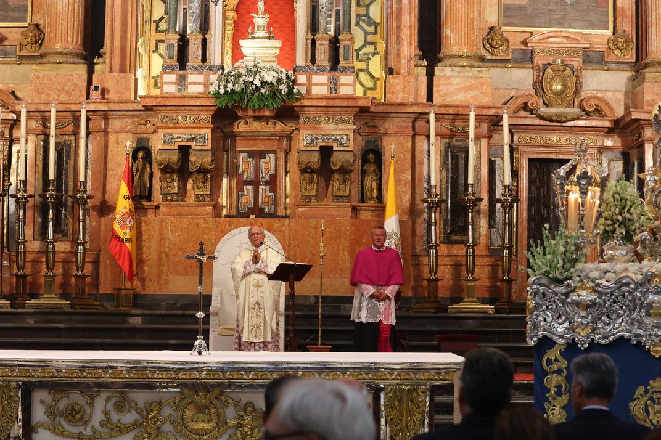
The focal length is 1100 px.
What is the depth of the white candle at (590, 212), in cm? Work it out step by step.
Opposite edges: (594, 185), (587, 233)
Real span ≈ 36.3 cm
Span in the image = √((594 - 587)² + (233 - 185)²) = 49 px
Depth = focal length · real span / span in the image = 1100 · 36.3 / 49 = 814.9 cm
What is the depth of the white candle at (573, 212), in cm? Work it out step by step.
Opposite edges: (574, 186), (573, 232)
Real span ≈ 34.3 cm
Span in the image = √((574 - 573)² + (232 - 186)²) = 46 px
Depth = focal length · real span / span in the image = 1100 · 34.3 / 46 = 820.2 cm
